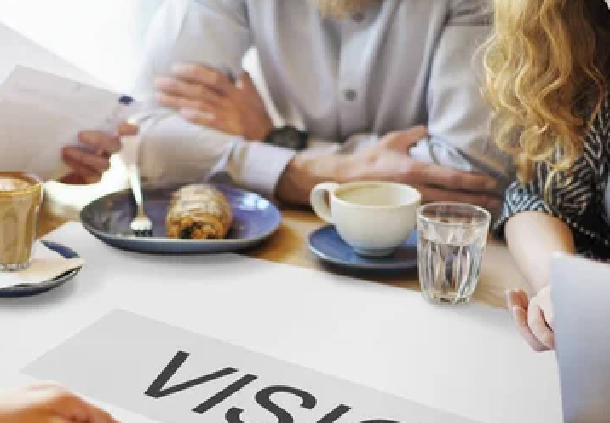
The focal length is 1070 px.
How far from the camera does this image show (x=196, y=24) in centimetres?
198

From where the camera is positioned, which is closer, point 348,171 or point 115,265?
point 115,265

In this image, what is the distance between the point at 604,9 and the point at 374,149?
1.45 feet

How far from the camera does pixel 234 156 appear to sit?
71.6 inches

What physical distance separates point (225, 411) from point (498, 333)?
15.3 inches

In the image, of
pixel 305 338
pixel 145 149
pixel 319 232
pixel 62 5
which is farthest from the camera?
pixel 62 5

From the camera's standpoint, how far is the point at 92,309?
1329 mm

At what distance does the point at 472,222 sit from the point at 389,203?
199 millimetres

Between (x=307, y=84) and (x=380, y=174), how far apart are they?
13.9 inches

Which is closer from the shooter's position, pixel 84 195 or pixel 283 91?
pixel 84 195

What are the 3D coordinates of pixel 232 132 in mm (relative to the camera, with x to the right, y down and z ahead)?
(-130, -142, 1916)

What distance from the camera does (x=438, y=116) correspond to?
6.17 feet

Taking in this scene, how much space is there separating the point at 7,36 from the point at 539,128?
2.62 feet

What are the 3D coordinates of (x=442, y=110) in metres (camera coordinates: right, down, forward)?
(0.24, -0.18, 1.88)

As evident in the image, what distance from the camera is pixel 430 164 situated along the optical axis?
176 centimetres

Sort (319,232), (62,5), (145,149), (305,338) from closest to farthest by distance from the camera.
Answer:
1. (305,338)
2. (319,232)
3. (145,149)
4. (62,5)

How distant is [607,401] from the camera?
3.44 feet

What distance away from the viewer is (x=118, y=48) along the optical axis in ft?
11.3

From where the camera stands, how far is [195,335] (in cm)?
127

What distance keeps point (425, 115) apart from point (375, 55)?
144mm

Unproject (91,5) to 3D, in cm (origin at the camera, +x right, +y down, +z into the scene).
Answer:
(-69, -66, 342)

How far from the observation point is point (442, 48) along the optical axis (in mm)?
1892
